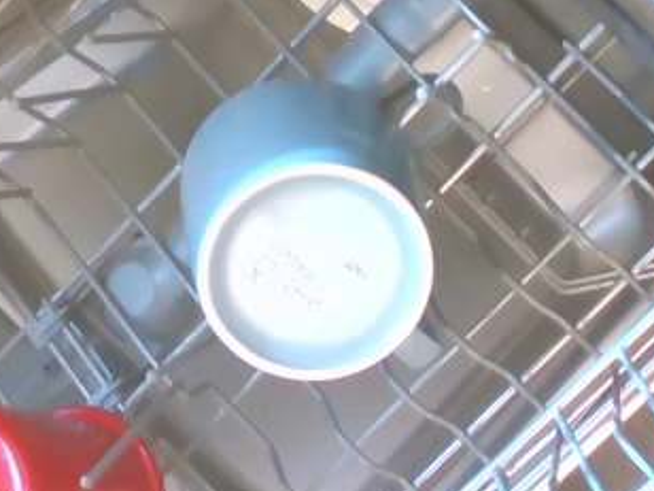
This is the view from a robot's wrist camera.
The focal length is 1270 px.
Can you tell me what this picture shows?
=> A blue-grey mug sits upside down in a wire dishwasher rack, with part of a shiny red item at the lower left.
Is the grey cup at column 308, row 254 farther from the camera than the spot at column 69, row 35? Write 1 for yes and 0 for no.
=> 0
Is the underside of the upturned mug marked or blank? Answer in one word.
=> Marked
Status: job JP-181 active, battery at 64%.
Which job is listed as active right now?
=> Job JP-181
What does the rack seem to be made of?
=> Metal wire, possibly coated
